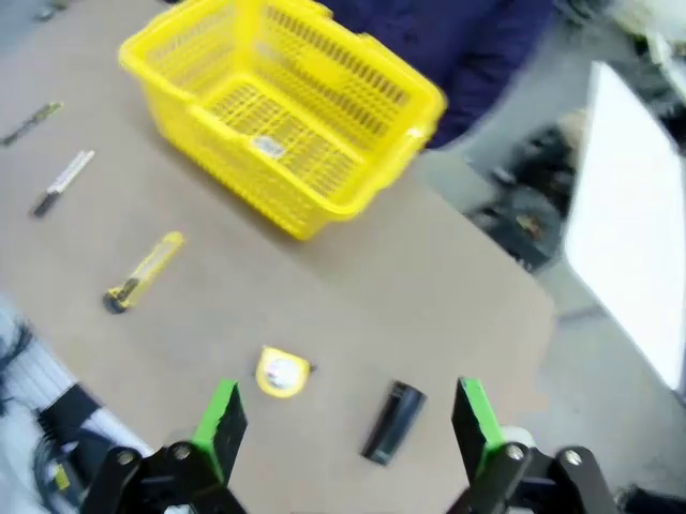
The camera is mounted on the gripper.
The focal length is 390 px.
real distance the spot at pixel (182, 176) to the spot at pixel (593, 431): 233.5 centimetres.
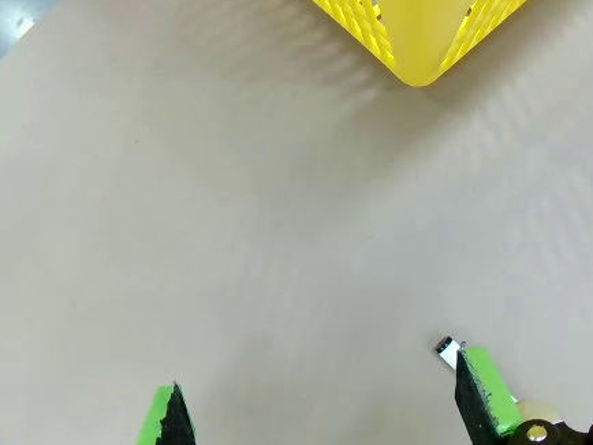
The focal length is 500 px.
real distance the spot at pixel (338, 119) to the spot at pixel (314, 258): 7.5 centimetres.
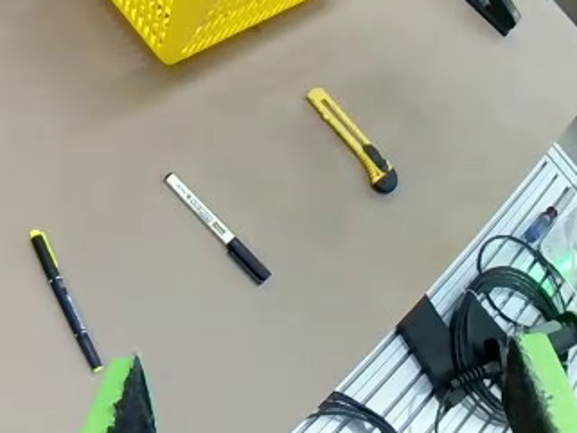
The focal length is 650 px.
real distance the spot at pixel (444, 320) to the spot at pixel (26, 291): 55.5 centimetres.
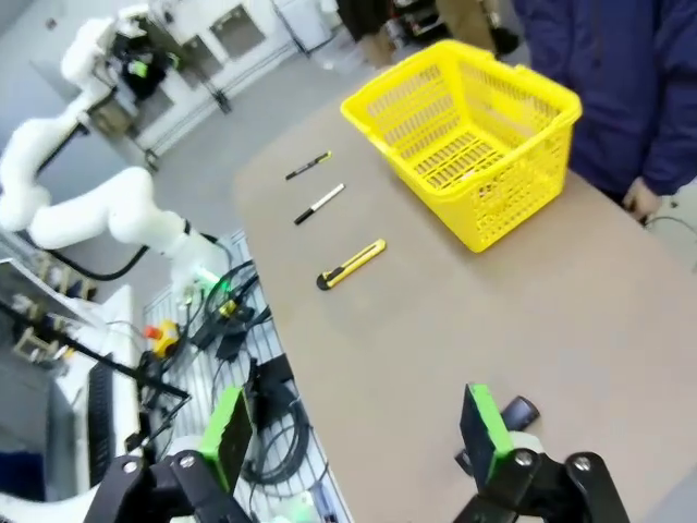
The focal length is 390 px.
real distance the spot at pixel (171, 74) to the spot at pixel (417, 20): 261.8 centimetres.
